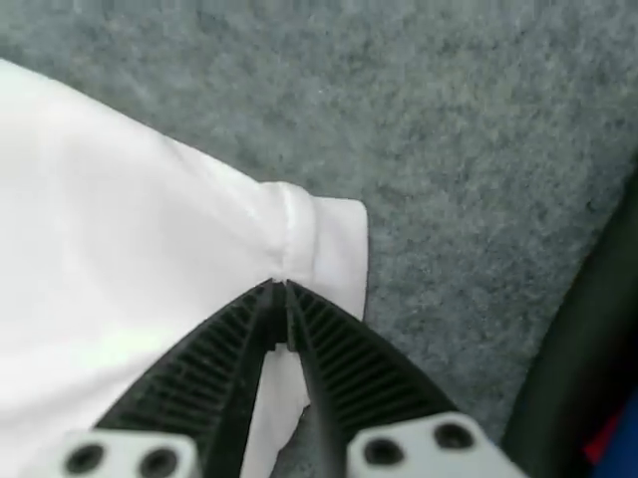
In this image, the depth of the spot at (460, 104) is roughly 12.3 cm.
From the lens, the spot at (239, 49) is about 11.7 cm away.
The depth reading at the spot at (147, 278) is 12.2 cm.
